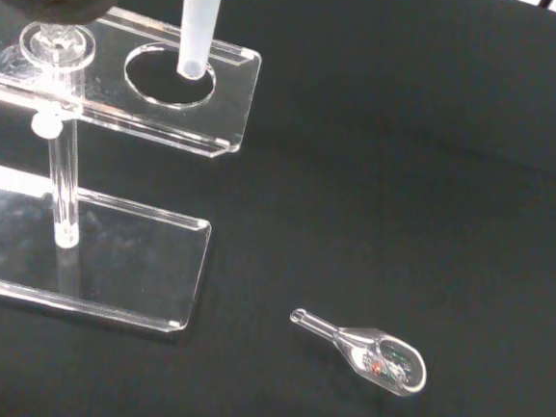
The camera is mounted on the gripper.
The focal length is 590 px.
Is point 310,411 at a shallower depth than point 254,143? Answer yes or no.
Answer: Yes.
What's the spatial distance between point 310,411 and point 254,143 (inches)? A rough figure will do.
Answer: 10
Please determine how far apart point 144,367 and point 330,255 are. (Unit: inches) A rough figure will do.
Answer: 7
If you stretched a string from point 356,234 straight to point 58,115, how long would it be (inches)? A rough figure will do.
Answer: 12
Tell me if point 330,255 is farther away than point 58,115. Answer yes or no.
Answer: Yes.
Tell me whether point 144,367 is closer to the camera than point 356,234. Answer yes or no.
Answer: Yes.
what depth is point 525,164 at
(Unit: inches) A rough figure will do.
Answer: 25
